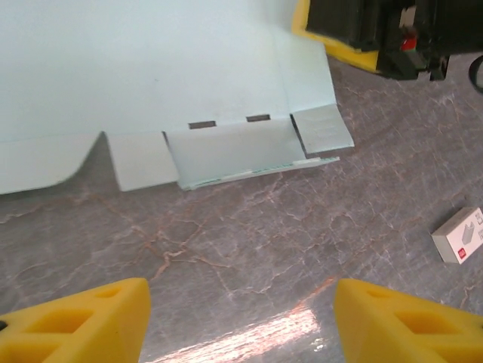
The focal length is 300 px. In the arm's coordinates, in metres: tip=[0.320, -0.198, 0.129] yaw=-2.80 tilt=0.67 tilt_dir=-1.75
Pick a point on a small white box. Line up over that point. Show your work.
Small white box: pixel (458, 237)
Spot straight below the gripper: (180, 253)
Offset right in the image ≈ 0.252 m
Offset up in the image ≈ 0.003 m
Image right, in the arm's axes = (cos(yaw), sin(yaw)) = (cos(-2.80), sin(-2.80)) = (-0.942, -0.335)
Image up, in the arm's axes = (-sin(yaw), cos(yaw)) = (0.335, -0.942)
Move = offset right * image right + offset up * image up = 0.252 * (-0.942, -0.335) + 0.003 * (0.335, -0.942) = (-0.236, -0.087) m
Goal = tip + move = (0.320, -0.198) + (-0.236, -0.087) = (0.084, -0.285) m
Distance to move = sqrt((-0.236)^2 + (-0.087)^2) = 0.252 m
Lined up to begin with (within 0.02 m)? 0.252 >= 0.02, so no
